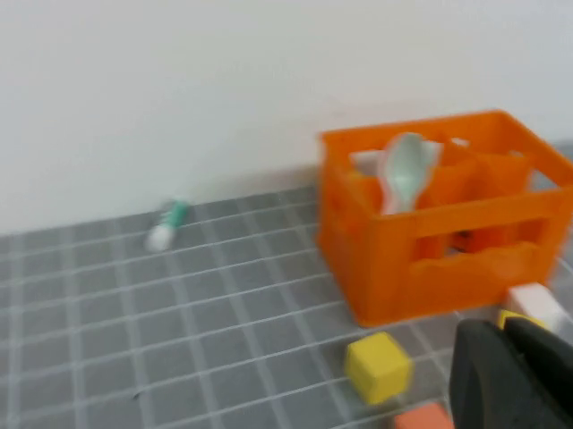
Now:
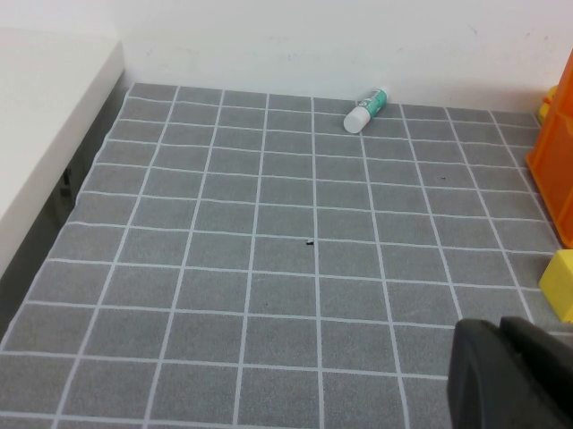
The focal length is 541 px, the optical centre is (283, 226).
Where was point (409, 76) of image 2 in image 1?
[201, 181]
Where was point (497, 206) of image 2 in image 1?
[302, 297]
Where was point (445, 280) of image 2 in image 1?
[266, 394]
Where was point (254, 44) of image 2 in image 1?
[38, 186]
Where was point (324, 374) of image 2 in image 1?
out of view
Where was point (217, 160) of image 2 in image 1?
[23, 325]
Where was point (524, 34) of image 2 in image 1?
[290, 129]
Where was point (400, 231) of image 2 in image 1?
[221, 353]
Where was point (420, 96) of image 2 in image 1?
[216, 195]
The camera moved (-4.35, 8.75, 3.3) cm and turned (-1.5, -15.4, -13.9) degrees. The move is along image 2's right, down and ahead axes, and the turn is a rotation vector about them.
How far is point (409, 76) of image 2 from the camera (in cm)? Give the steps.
In image 1: (201, 181)
Lens distortion: small
Corrected for the turn = (201, 181) rotated by (1.5, 15.4, 13.9) degrees = (361, 166)
Shift in y = 166 − 76 = 90 px
Pixels from centre = 166 − 226 = -60 px
Depth = (focal length × move down − pixels from centre × move ahead) / shift = (541 × 8.75 − (-60) × 3.3) / 90 = (4733.75 − (-198)) / 90 = 4931.75 / 90 = 54.8 cm
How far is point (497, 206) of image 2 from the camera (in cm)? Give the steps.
In image 1: (302, 297)
Lens distortion: small
Corrected for the turn = (302, 297) rotated by (1.5, 15.4, 13.9) degrees = (434, 306)
Shift in y = 306 − 206 = 100 px
Pixels from centre = 306 − 226 = 80 px
Depth = (focal length × move down − pixels from centre × move ahead) / shift = (541 × 8.75 − 80 × 3.3) / 100 = (4733.75 − 264) / 100 = 4469.75 / 100 = 44.7 cm
